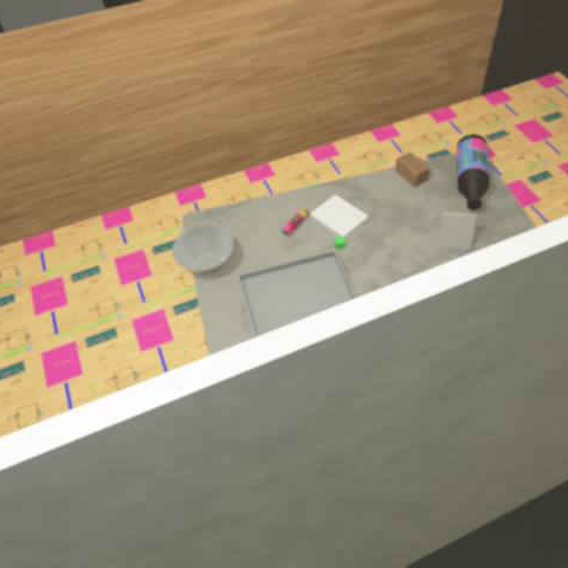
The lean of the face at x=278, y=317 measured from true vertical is 90°.
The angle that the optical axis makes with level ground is 53°.
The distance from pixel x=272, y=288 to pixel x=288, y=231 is 132 millimeters.
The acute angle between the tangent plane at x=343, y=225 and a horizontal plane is 5°.
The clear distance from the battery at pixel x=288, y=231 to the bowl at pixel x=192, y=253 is 111 millimeters.
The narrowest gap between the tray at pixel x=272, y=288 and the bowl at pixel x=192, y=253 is 30 millimeters.
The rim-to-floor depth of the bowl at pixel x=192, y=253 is 48 millimeters.
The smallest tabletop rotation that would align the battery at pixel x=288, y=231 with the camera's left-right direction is 54°.
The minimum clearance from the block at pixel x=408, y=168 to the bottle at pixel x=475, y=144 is 56 millimeters.
